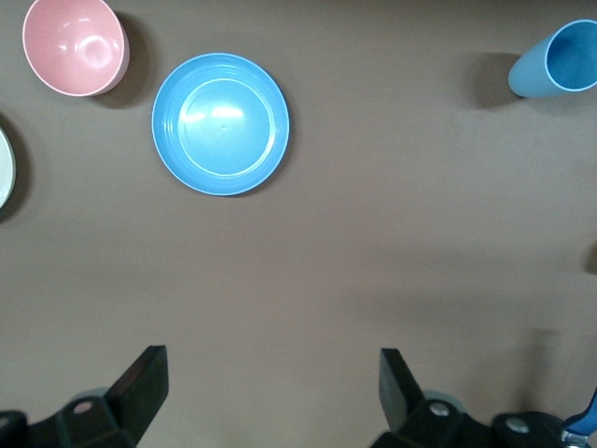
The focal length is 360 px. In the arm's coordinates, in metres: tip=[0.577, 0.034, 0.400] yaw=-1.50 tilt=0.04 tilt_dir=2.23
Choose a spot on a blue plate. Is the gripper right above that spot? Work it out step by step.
Blue plate: pixel (220, 121)
Spot straight below the gripper: (300, 228)
Error right in the image ≈ -0.115 m
Error up in the image ≈ 0.160 m
Image right, in the arm's axes = (cos(yaw), sin(yaw)) = (cos(-1.50), sin(-1.50)) = (0.071, -0.997)
Image up, in the arm's axes = (-sin(yaw), cos(yaw)) = (0.997, 0.071)
Move = error right × image right + error up × image up = -0.115 × (0.071, -0.997) + 0.160 × (0.997, 0.071) = (0.151, 0.126) m
Goal = tip + move = (0.577, 0.034) + (0.151, 0.126) = (0.728, 0.160) m
Distance to move = √(0.151² + 0.126²) = 0.197 m
Lined up (within 0.02 m)? 0.197 ≥ 0.02, so no
